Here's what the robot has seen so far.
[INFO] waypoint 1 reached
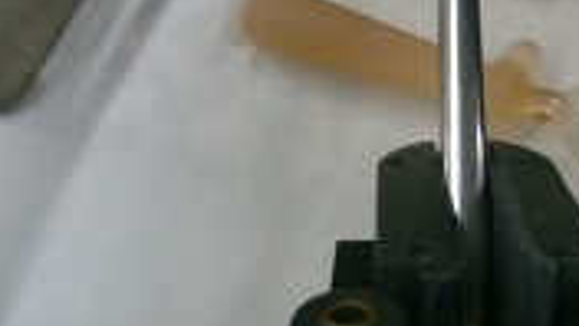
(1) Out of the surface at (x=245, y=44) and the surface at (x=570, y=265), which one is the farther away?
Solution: surface at (x=245, y=44)
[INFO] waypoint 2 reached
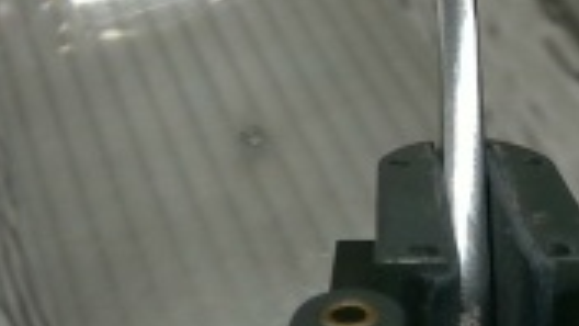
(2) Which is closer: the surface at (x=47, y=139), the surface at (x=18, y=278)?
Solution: surface at (x=18, y=278)
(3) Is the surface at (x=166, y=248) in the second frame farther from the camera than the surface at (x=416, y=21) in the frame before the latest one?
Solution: Yes
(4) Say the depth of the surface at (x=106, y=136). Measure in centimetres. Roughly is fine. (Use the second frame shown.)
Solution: 25
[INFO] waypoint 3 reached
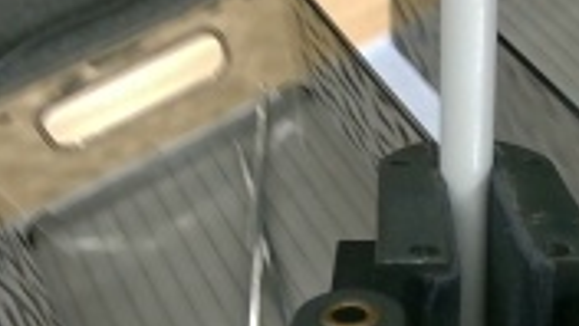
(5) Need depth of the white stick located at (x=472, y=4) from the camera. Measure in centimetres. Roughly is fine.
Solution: 9
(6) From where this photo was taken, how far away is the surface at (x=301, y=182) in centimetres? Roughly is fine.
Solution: 34
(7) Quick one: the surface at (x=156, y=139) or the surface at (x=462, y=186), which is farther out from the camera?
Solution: surface at (x=156, y=139)
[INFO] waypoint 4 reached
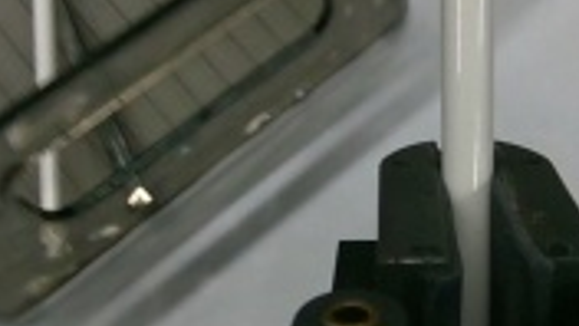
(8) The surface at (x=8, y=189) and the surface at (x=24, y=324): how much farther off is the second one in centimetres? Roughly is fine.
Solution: 5
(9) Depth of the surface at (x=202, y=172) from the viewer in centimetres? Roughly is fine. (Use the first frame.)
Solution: 19
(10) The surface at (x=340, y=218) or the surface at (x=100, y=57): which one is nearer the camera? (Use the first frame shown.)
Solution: surface at (x=340, y=218)
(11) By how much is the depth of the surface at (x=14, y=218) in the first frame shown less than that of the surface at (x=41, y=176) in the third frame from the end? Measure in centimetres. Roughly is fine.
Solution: 4
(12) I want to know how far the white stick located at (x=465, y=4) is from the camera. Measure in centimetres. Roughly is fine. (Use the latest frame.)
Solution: 10
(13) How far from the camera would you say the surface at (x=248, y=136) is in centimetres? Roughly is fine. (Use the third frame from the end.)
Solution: 25
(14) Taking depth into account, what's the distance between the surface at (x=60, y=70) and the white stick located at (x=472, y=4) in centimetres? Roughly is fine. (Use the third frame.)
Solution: 24
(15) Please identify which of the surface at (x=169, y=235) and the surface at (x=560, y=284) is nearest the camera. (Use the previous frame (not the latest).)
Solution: surface at (x=560, y=284)
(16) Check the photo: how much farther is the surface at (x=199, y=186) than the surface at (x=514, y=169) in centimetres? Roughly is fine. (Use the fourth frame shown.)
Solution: 11
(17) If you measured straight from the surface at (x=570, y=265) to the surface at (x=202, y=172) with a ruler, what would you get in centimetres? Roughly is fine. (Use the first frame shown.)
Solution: 13
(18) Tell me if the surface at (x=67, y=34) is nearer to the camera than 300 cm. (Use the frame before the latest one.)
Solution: Yes
